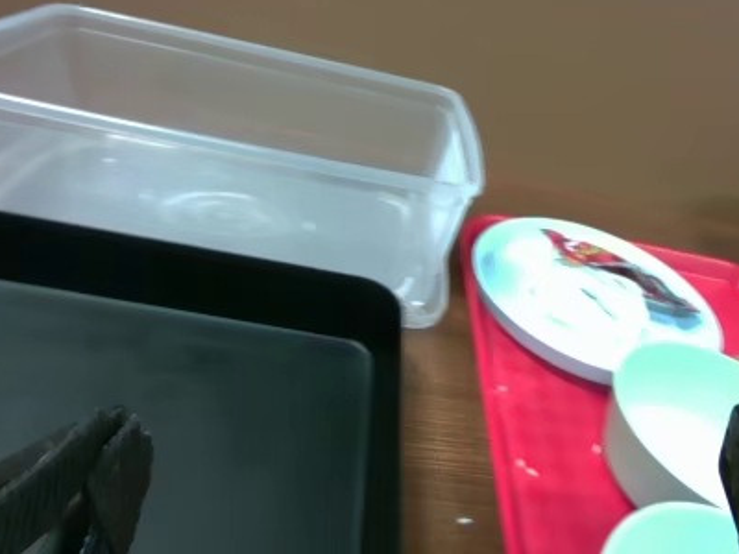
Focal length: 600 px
If you kept only the pixel columns with index below width / 2, would the part of the black tray located at 24,320 still be visible? yes
If a marble started at the black tray located at 24,320 and rolled straight toward the right edge of the photo, would it cross the photo's centre line? yes
